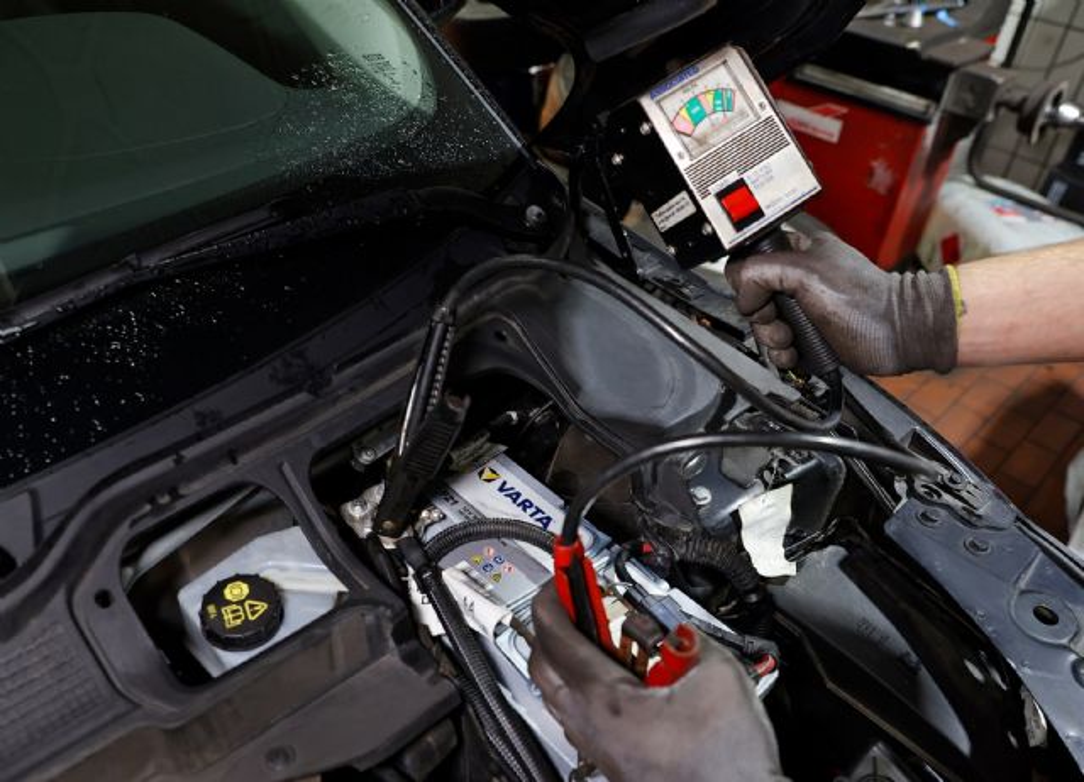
Determine the physical width of the gray work glove seen at column 851, row 307. I need it in cm.

roughly 8.2 centimeters

Based on this photo, what's the distance between the black cable seen at column 617, row 293 and the tester handle seen at column 800, row 319, in cm?

I'd say 21.7 centimeters.

